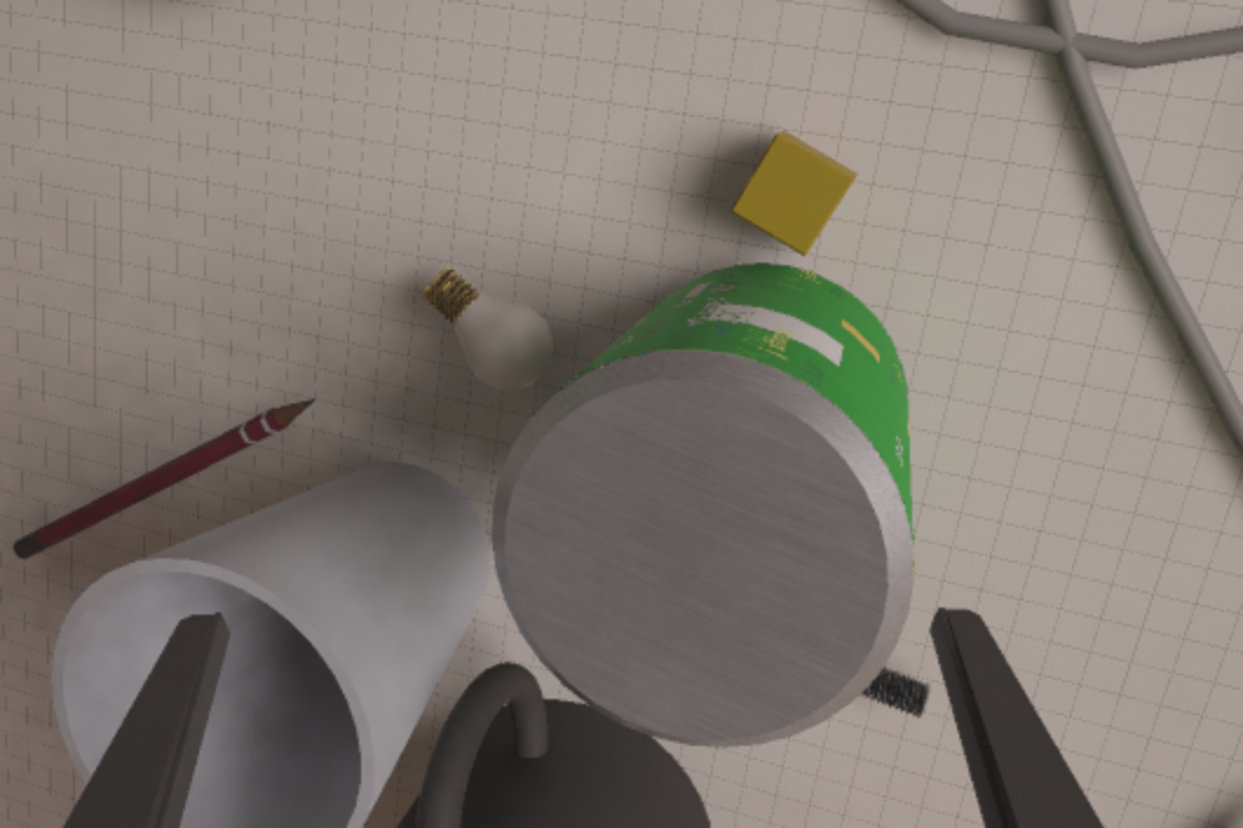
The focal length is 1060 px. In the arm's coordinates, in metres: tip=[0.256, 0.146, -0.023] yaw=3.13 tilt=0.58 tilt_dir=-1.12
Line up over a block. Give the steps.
Block: at (793, 193)
Spot straight below the gripper: (676, 461)
Error right in the picture: about 0.009 m
Error up in the picture: about 0.037 m
Picture right, in the arm's axes = (cos(yaw), sin(yaw)) = (cos(3.13), sin(3.13)) = (-1.000, 0.012)
Picture up, in the arm's axes = (-sin(yaw), cos(yaw)) = (-0.012, -1.000)
Move = error right * picture right + error up * picture up = 0.009 * (-1.000, 0.012) + 0.037 * (-0.012, -1.000) = (-0.009, -0.037) m
Target = tip + move = (0.256, 0.146) + (-0.009, -0.037) = (0.247, 0.109) m
Distance to move = sqrt((-0.009)^2 + (-0.037)^2) = 0.038 m
Lined up to begin with (within 0.02 m)? 0.038 >= 0.02, so no
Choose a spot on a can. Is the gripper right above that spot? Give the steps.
Can: at (718, 512)
Spot straight below the gripper: (676, 461)
Error right in the picture: about 0.007 m
Error up in the picture: about -0.008 m
Picture right, in the arm's axes = (cos(yaw), sin(yaw)) = (cos(3.13), sin(3.13)) = (-1.000, 0.012)
Picture up, in the arm's axes = (-sin(yaw), cos(yaw)) = (-0.012, -1.000)
Move = error right * picture right + error up * picture up = 0.007 * (-1.000, 0.012) + (-0.008) * (-0.012, -1.000) = (-0.007, 0.008) m
Target = tip + move = (0.256, 0.146) + (-0.007, 0.008) = (0.249, 0.154) m
Distance to move = sqrt((-0.007)^2 + 0.008^2) = 0.011 m
Lined up (within 0.02 m)? 0.011 < 0.02, so yes
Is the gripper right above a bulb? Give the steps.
Bulb: at (493, 331)
Spot straight below the gripper: (676, 461)
Error right in the picture: about -0.066 m
Error up in the picture: about 0.000 m
Picture right, in the arm's axes = (cos(yaw), sin(yaw)) = (cos(3.13), sin(3.13)) = (-1.000, 0.012)
Picture up, in the arm's axes = (-sin(yaw), cos(yaw)) = (-0.012, -1.000)
Move = error right * picture right + error up * picture up = -0.066 * (-1.000, 0.012) + 0.000 * (-0.012, -1.000) = (0.066, -0.001) m
Target = tip + move = (0.256, 0.146) + (0.066, -0.001) = (0.322, 0.145) m
Distance to move = sqrt(0.066^2 + (-0.001)^2) = 0.066 m
Lined up (within 0.02 m)? 0.066 >= 0.02, so no
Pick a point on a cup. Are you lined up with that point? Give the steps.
Cup: at (277, 704)
Spot straight below the gripper: (676, 461)
Error right in the picture: about -0.121 m
Error up in the picture: about -0.101 m
Picture right, in the arm's axes = (cos(yaw), sin(yaw)) = (cos(3.13), sin(3.13)) = (-1.000, 0.012)
Picture up, in the arm's axes = (-sin(yaw), cos(yaw)) = (-0.012, -1.000)
Move = error right * picture right + error up * picture up = -0.121 * (-1.000, 0.012) + (-0.101) * (-0.012, -1.000) = (0.122, 0.100) m
Target = tip + move = (0.256, 0.146) + (0.122, 0.100) = (0.378, 0.246) m
Distance to move = sqrt(0.122^2 + 0.100^2) = 0.158 m
Lined up (within 0.02 m)? 0.158 >= 0.02, so no
